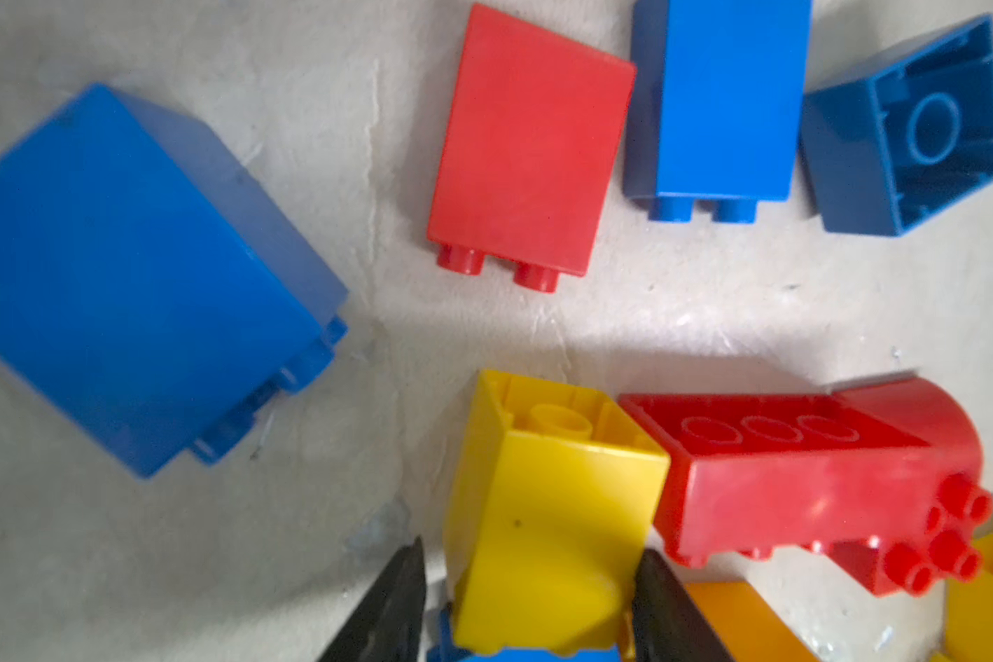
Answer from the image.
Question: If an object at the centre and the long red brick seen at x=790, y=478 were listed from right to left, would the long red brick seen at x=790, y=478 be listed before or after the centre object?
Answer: before

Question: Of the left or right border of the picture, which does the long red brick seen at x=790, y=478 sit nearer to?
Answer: right

